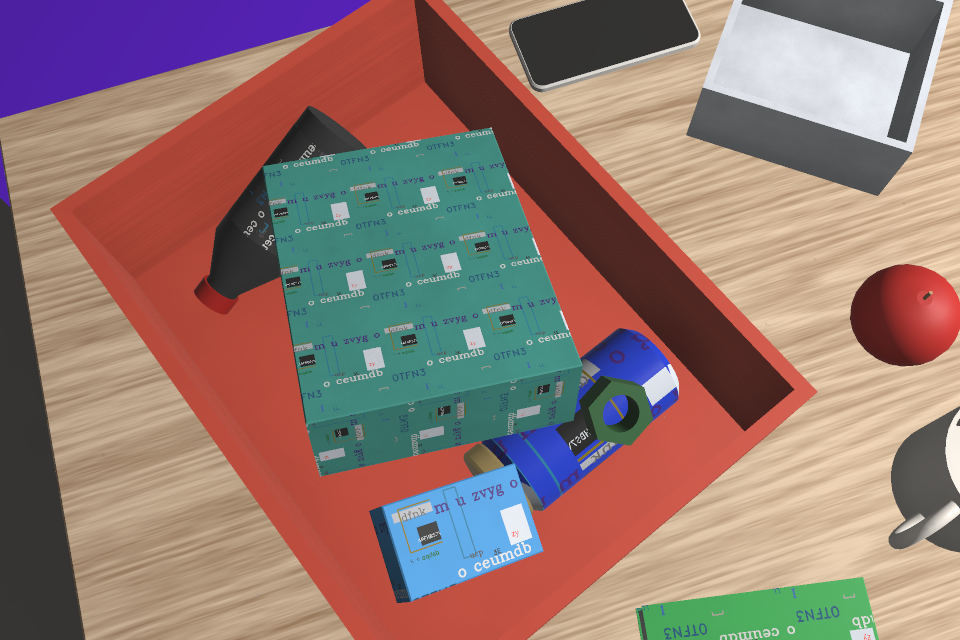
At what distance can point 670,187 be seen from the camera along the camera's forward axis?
2.465ft

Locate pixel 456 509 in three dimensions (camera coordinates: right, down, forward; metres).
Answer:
(-0.014, 0.113, 0.565)

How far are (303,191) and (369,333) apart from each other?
0.12 meters

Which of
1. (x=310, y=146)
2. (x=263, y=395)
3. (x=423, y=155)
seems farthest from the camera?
(x=263, y=395)

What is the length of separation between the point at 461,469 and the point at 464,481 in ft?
0.34

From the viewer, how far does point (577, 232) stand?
709 millimetres

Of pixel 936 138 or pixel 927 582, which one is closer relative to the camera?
pixel 927 582

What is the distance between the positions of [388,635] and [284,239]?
0.26 m

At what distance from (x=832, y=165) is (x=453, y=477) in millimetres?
375

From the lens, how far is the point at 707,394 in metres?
0.69

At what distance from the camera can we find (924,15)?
29.28 inches

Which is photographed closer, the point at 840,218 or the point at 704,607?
the point at 704,607

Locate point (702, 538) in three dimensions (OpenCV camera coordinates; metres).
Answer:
(0.154, 0.151, 0.658)

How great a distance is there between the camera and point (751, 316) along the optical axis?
0.71 m

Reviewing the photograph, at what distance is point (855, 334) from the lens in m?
0.68

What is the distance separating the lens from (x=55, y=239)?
747 mm

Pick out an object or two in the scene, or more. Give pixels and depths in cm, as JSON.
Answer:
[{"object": "phone", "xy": [599, 38], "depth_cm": 79.1}, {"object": "mug", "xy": [929, 485], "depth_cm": 61.1}]

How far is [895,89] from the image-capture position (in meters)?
0.77
